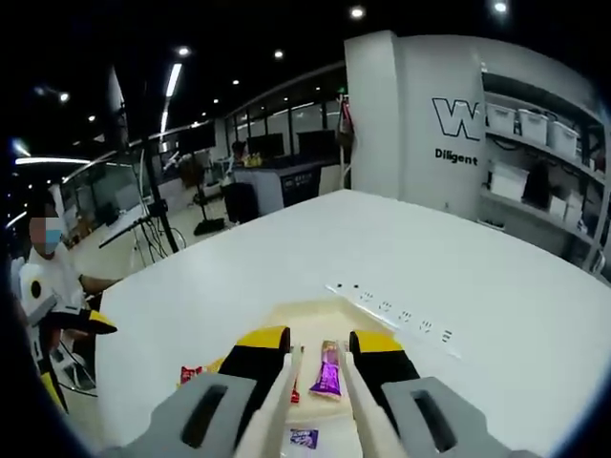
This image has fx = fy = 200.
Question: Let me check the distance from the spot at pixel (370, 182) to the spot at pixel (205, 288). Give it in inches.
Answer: 93.6in.

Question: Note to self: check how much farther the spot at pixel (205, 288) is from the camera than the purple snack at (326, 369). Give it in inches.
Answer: 7.3in.

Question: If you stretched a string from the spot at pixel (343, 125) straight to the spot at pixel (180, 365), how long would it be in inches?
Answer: 102.6in.

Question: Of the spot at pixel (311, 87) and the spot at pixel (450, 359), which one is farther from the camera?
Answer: The spot at pixel (311, 87).

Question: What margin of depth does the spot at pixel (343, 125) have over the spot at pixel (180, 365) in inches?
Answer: 77.8in.

